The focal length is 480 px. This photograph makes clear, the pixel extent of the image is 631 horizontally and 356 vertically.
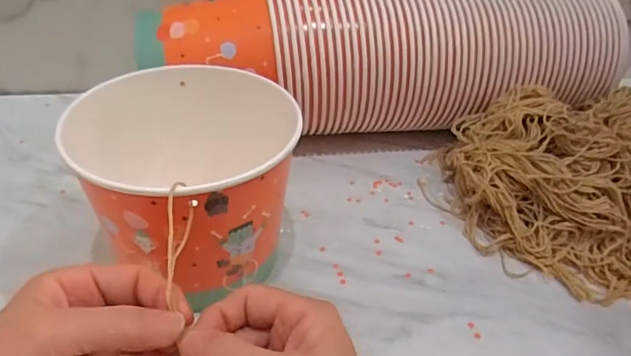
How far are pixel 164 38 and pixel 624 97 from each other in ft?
1.566

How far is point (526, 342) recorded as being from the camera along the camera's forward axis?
362 mm

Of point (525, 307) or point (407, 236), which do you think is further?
point (407, 236)

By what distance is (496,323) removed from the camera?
14.81 inches

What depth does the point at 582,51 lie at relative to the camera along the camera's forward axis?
1.748 ft

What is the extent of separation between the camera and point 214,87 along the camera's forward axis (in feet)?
1.305

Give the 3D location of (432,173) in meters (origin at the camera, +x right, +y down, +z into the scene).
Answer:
(0.129, -0.005, 0.526)

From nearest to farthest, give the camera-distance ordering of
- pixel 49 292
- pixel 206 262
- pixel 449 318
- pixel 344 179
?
1. pixel 49 292
2. pixel 206 262
3. pixel 449 318
4. pixel 344 179

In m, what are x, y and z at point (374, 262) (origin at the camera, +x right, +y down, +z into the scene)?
(0.052, 0.074, 0.418)

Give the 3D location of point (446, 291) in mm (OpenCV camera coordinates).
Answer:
(110, 95, 401)

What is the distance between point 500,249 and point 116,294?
12.85 inches

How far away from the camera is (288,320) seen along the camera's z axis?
0.246 metres

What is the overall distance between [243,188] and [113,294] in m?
0.095

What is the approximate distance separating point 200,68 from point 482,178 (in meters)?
0.269

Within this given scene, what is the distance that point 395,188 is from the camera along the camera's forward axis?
50.4cm

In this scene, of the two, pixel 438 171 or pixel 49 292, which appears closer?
pixel 49 292

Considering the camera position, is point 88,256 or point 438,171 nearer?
point 88,256

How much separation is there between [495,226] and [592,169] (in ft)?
0.333

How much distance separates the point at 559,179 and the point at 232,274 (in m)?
0.295

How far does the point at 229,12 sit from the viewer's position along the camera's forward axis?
1.531 ft

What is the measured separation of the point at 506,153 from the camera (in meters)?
0.452

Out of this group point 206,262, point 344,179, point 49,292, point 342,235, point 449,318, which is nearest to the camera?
point 49,292

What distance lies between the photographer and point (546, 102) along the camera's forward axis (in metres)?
0.462
